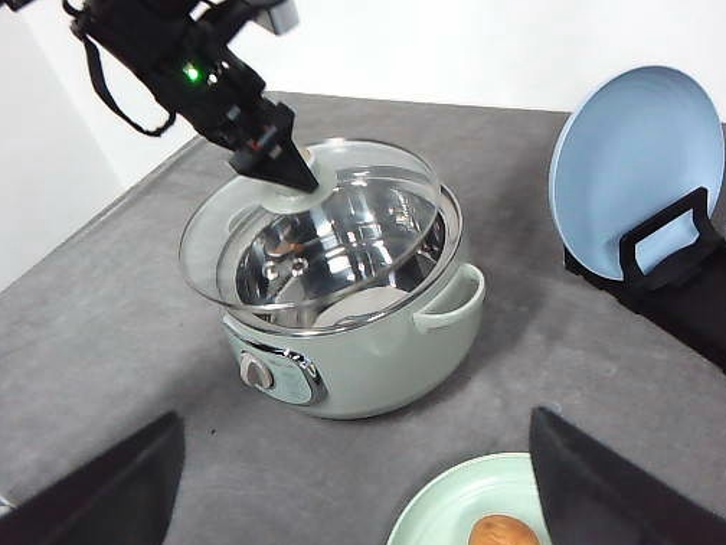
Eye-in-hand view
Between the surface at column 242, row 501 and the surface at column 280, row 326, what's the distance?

0.165 metres

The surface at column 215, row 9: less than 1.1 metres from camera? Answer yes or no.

yes

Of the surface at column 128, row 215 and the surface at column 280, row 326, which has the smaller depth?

the surface at column 280, row 326

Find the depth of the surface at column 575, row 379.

0.593 metres

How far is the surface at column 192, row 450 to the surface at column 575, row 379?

0.371 metres

